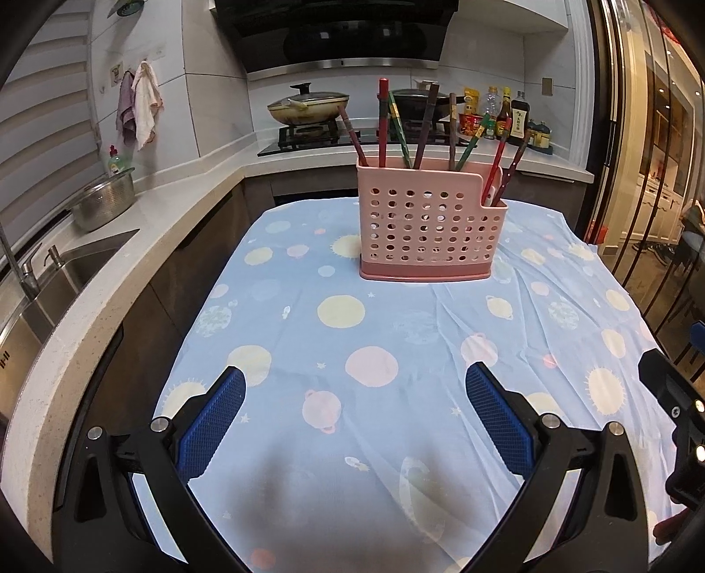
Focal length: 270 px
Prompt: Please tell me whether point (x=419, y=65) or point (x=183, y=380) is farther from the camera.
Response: Point (x=419, y=65) sits farther back.

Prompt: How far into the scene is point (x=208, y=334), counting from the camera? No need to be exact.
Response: I'd estimate 28 centimeters.

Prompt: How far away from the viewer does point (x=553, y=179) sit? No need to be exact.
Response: It's roughly 74 centimeters from the lens.

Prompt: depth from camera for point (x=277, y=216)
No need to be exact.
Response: Its depth is about 52 centimeters.

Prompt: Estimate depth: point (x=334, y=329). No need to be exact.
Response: About 29 centimeters.

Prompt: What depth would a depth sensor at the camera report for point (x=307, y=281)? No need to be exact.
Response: Looks like 35 centimeters.

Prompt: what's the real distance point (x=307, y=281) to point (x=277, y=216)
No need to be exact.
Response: It comes to 23 centimeters.

